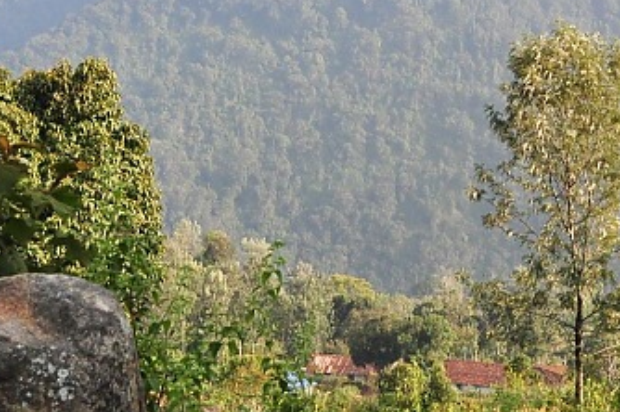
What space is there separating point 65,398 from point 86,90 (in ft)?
89.3

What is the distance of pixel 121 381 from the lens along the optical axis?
237 inches

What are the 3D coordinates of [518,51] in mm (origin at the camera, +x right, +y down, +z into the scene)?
(4937, -3667, 24240)

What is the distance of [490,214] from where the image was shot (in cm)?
2482

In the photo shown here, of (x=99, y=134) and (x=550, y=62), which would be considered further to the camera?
(x=99, y=134)

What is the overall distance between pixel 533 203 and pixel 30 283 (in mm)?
19772

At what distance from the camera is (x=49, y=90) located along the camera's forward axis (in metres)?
32.3

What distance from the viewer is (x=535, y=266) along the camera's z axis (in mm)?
24457

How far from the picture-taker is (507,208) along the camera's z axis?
2452 centimetres

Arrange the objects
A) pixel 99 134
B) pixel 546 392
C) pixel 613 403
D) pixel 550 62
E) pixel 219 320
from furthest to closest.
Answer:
1. pixel 99 134
2. pixel 550 62
3. pixel 546 392
4. pixel 613 403
5. pixel 219 320

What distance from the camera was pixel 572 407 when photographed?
1056 centimetres

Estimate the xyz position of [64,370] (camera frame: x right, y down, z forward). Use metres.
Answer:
(-1.31, 0.88, 5.82)

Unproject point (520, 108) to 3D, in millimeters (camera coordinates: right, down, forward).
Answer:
(4919, -2276, 23965)

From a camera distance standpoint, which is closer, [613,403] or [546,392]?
[613,403]

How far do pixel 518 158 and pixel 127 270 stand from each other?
18267 mm

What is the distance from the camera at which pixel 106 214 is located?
676cm

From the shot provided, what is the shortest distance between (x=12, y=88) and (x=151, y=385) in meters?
26.6

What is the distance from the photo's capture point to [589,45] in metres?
24.0

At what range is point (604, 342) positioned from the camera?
24.6 metres

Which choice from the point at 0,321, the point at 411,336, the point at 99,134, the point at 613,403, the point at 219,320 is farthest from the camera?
the point at 411,336

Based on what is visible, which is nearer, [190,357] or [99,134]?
[190,357]

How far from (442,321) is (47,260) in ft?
199

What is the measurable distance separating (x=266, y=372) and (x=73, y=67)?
2918 cm
